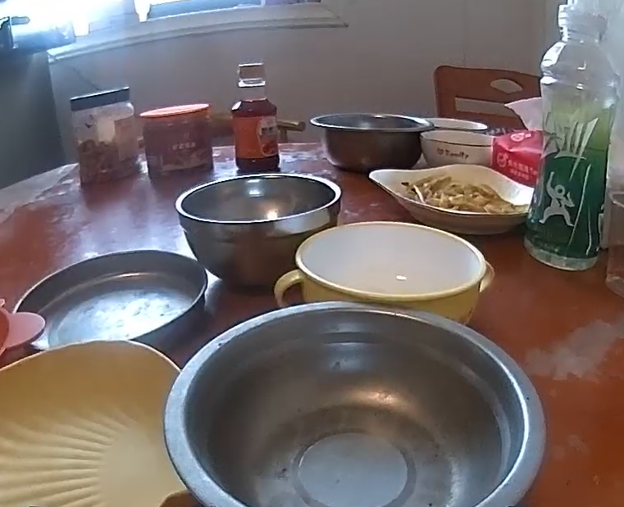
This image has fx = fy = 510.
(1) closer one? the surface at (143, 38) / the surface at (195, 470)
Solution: the surface at (195, 470)
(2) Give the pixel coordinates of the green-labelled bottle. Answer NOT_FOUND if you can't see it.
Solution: (574, 149)
